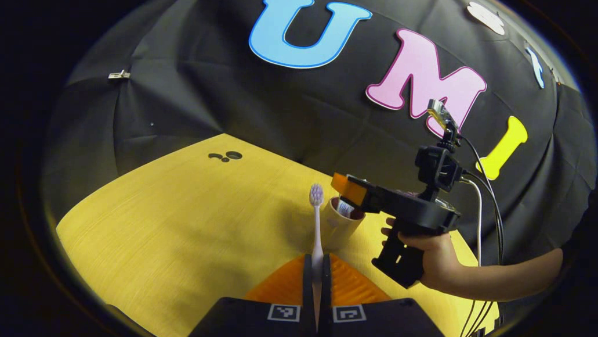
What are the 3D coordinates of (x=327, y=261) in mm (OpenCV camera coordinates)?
(18, 73, 113)

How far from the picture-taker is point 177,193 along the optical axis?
32.8 cm

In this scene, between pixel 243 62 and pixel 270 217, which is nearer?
pixel 270 217

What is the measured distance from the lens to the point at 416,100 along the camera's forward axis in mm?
414

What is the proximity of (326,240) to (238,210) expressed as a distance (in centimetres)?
18.9

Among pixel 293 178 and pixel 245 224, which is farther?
pixel 293 178

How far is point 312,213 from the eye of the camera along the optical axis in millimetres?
435

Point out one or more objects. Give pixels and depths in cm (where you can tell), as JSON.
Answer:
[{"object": "yellow wooden desktop", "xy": [180, 222], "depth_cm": 27.0}, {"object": "toothpaste", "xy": [345, 208]}, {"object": "white toothbrush", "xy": [316, 222]}]

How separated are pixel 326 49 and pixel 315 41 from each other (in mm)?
44

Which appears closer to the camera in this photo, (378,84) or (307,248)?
(307,248)

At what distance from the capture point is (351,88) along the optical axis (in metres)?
0.454

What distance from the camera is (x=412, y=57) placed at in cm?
35.2

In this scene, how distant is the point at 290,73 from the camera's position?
1.535 feet

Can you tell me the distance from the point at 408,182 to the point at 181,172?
2.294ft

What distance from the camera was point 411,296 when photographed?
0.235 m

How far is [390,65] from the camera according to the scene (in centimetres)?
38.7

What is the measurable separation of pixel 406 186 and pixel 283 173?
0.434 meters

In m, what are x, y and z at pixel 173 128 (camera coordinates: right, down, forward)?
(-0.469, -0.170, 0.557)
